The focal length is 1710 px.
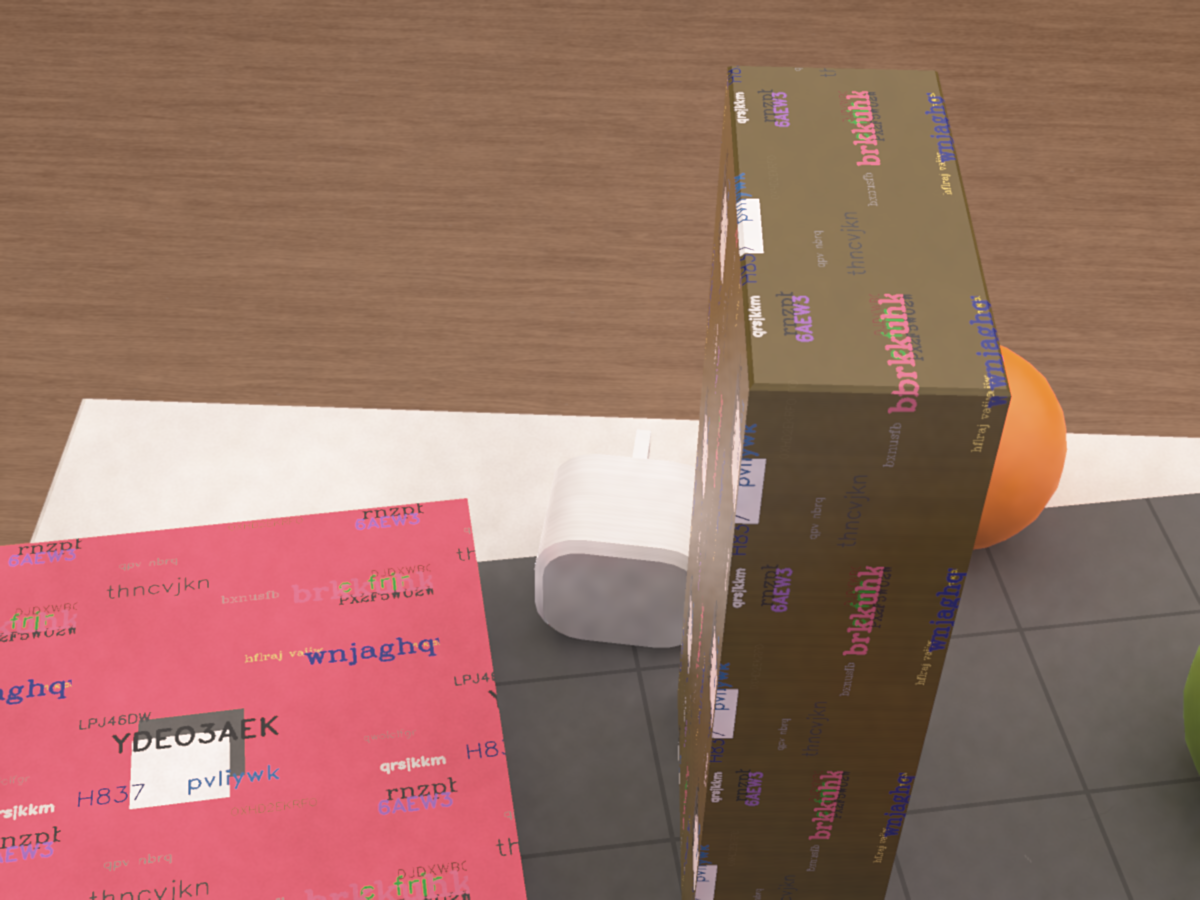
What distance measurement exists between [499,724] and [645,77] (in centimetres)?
192.6

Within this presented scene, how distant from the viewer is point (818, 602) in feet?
0.951

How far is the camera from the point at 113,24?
2323mm

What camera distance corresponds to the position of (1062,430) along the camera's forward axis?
470mm

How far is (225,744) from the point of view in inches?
15.91

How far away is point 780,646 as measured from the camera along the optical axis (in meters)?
0.298

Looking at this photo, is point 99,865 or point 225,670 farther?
point 225,670

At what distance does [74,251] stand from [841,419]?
184.0 cm

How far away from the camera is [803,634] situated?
0.970 ft

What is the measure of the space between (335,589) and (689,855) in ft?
0.389

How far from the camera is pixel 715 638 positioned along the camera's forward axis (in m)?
0.315

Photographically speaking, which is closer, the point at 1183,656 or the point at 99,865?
the point at 99,865

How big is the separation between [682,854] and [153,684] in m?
0.135

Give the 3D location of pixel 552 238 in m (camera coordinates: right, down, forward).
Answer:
(-0.056, -0.248, 2.002)

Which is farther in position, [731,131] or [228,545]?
[228,545]

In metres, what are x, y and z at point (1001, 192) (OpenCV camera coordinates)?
(0.489, -0.314, 2.082)

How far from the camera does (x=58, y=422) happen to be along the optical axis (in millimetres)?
1767
